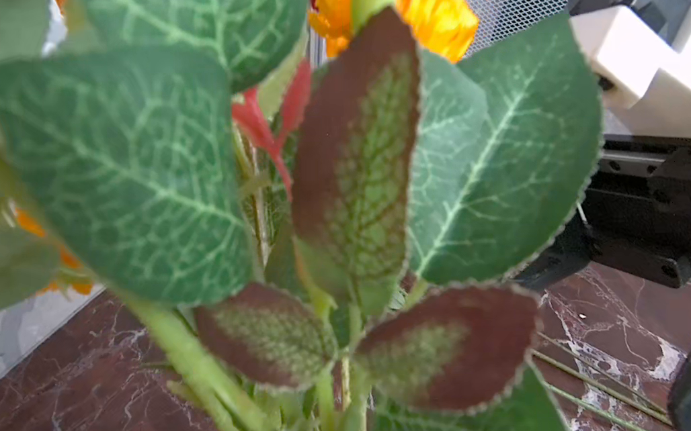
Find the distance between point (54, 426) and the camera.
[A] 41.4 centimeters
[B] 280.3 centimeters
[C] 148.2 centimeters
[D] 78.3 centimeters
A
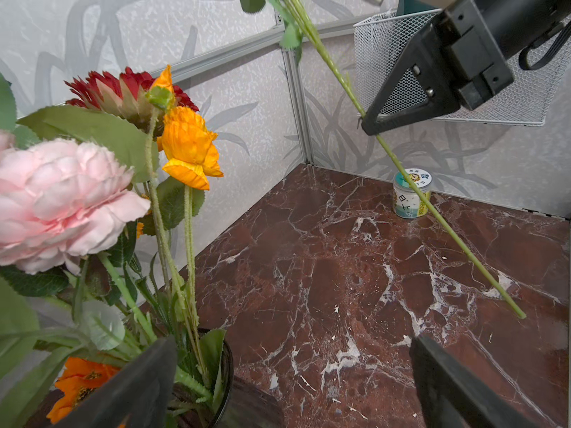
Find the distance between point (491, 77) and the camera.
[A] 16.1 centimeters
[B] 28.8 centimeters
A
